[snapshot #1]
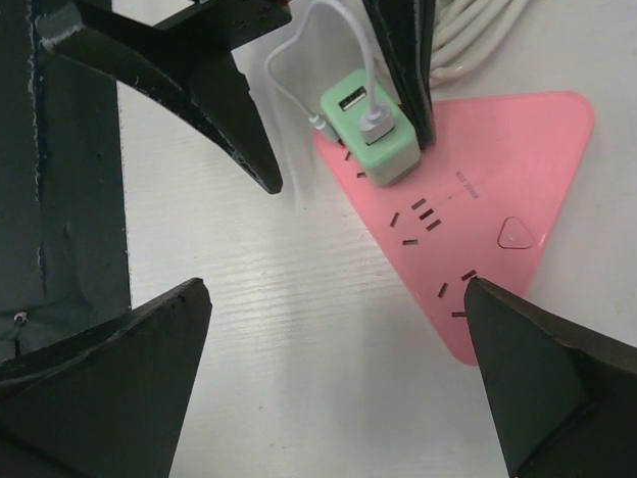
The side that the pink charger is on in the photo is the right.
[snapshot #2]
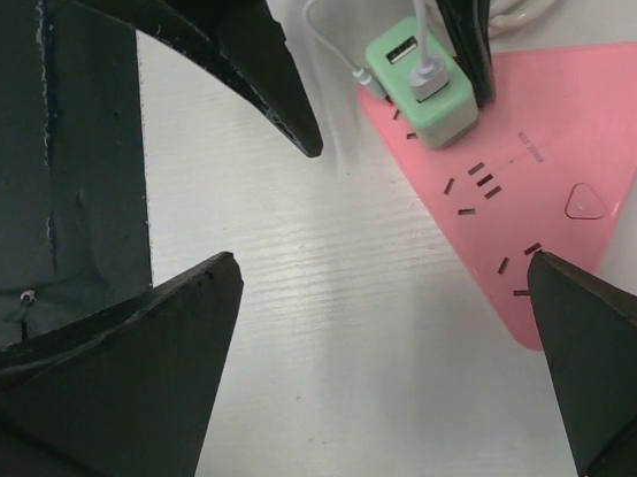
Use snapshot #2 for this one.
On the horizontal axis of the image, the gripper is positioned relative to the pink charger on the left.
